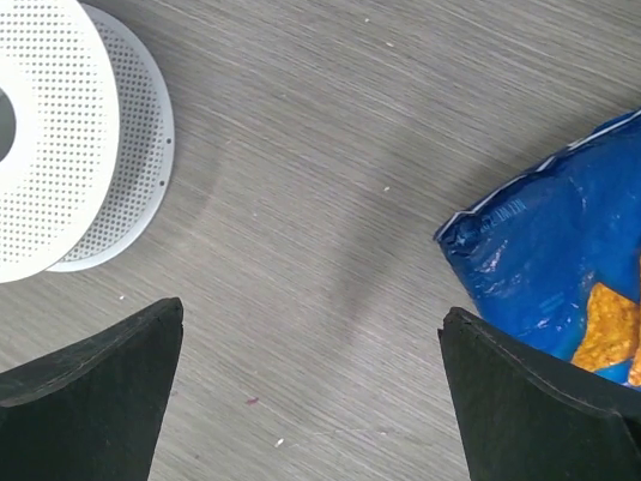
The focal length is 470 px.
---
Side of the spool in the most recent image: left.
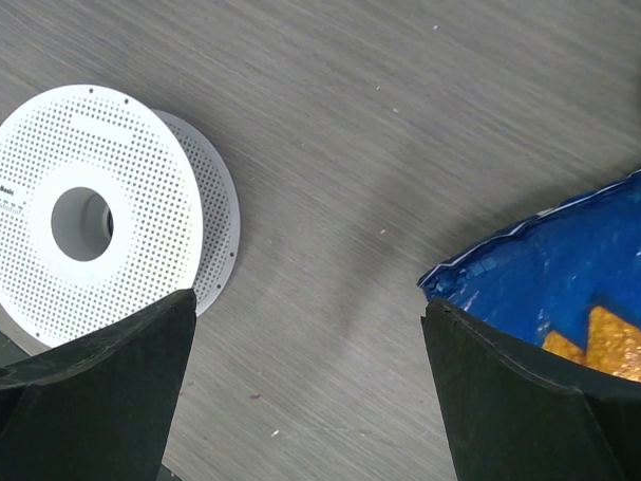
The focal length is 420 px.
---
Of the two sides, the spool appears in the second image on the left.
